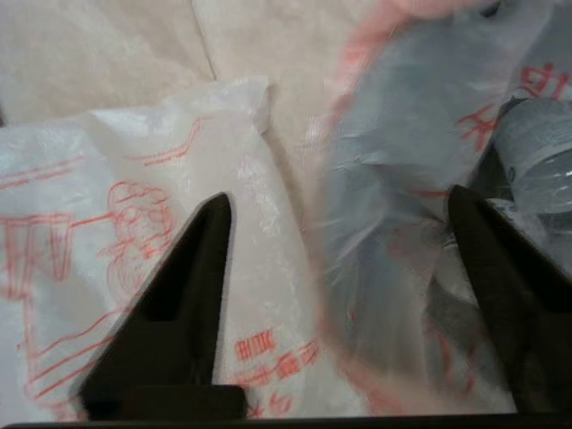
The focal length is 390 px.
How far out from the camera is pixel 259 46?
1.587 ft

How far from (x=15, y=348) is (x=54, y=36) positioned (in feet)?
1.355

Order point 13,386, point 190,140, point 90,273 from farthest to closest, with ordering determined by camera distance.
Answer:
point 190,140, point 90,273, point 13,386

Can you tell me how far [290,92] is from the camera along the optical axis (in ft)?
1.574

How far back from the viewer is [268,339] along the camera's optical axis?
0.393 metres

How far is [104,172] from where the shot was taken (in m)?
0.448

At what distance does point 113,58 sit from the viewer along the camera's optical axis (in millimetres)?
533

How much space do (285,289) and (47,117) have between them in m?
0.415

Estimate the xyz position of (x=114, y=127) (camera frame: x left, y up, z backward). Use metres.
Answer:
(0.201, 0.102, -0.473)

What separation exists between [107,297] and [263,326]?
0.549ft

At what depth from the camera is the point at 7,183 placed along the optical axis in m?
0.403

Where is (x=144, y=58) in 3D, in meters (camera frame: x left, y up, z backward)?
(0.184, 0.203, -0.523)

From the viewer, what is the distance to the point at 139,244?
0.433 m

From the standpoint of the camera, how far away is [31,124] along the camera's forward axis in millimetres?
432

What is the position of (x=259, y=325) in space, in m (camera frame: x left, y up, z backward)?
(0.028, -0.113, -0.401)

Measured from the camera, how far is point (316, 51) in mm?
470

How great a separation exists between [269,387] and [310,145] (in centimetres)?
27.3

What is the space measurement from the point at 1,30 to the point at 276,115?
41.6cm

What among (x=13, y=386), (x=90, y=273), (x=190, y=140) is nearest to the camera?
(x=13, y=386)

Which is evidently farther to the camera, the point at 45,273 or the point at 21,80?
the point at 21,80

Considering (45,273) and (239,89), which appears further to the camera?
(239,89)

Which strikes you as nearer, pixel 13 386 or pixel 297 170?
pixel 13 386

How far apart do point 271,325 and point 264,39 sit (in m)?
0.336
